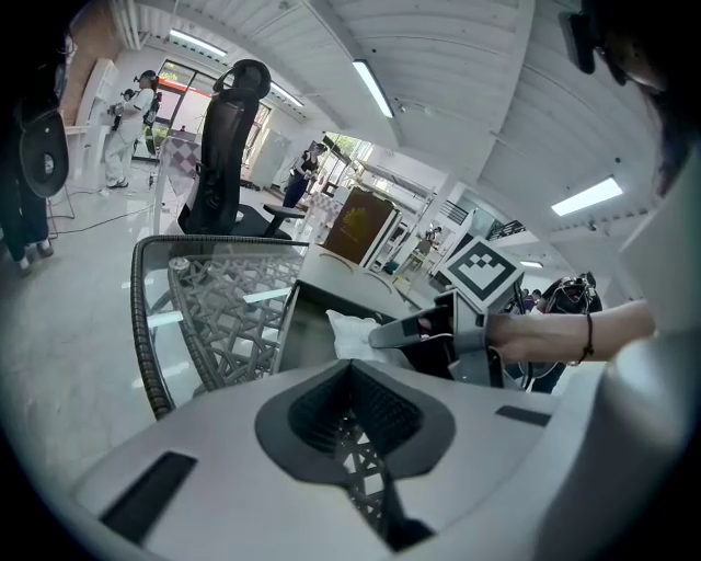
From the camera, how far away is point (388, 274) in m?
3.384

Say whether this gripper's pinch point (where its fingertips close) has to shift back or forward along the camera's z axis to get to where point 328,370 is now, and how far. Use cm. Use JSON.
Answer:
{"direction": "back", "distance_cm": 2.6}

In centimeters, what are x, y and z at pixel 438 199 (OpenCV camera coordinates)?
(192.3, -166.9, 304.1)

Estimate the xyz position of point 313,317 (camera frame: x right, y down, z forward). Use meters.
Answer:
(-0.048, 0.055, 0.231)

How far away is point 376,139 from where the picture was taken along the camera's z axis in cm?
334.6

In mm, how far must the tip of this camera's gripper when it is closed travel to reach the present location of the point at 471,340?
104

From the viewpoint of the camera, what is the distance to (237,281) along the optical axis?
9.18 inches

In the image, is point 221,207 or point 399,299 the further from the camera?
point 221,207

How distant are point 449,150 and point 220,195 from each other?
3794 millimetres

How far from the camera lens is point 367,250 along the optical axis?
0.451m

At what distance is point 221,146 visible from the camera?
439 mm

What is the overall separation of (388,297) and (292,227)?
2.950 meters

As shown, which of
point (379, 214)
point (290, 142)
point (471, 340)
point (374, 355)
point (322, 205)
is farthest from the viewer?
point (290, 142)

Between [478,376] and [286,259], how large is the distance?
15.28 inches

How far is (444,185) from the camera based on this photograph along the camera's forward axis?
2922 millimetres

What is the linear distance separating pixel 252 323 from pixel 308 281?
94 mm

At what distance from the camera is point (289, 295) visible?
0.767ft

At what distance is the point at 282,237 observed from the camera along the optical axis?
0.915 meters

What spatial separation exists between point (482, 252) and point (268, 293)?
0.968 ft

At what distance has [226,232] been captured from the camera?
60.6 centimetres

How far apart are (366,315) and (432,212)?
145.60 inches

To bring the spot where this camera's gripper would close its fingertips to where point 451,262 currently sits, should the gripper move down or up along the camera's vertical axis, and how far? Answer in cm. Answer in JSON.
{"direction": "up", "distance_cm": 7.1}

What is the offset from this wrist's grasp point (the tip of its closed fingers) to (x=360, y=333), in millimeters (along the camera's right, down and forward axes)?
(10, 22, 111)

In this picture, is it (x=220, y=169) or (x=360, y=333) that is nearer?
(x=360, y=333)

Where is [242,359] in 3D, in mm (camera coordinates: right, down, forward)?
(-111, 86, 147)

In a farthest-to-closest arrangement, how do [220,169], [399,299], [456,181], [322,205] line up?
1. [456,181]
2. [322,205]
3. [220,169]
4. [399,299]

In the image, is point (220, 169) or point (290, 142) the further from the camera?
point (290, 142)
